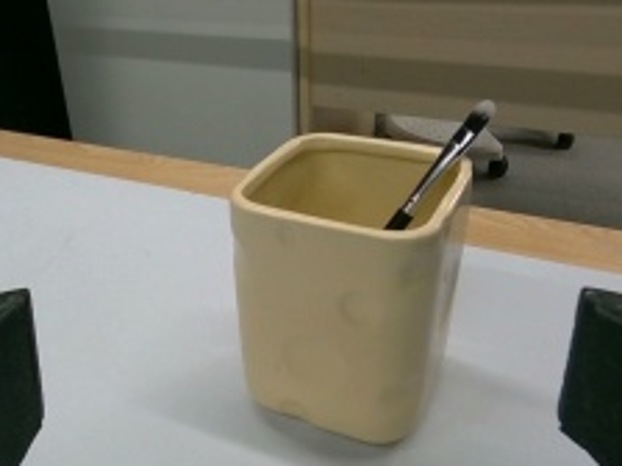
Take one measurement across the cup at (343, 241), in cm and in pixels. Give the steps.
Actual size ≈ 12.5 cm
Opposite edges: (315, 422), (359, 140)
Size in pixels = sqrt((359 - 315)^2 + (422 - 140)^2) = 285 px
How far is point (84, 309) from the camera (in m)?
0.358
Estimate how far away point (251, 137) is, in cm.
164.4
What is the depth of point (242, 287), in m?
0.245
